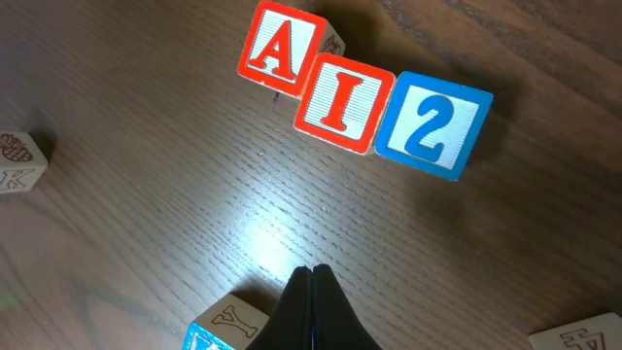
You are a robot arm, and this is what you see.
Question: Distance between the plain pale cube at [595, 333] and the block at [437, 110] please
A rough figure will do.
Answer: 10 cm

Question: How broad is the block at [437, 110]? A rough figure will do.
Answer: 3 cm

